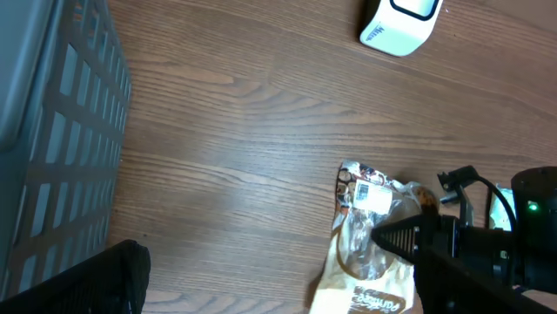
**Question:** Forward distance along the gripper's axis, fingertips to the white barcode label at [374, 195], in m? Return JSON.
**Answer:** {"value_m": 0.279}

**Question:** Please say whether the white barcode label at [374, 195] lies to the right of the robot's hand. Return JSON.
**Answer:** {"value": true}

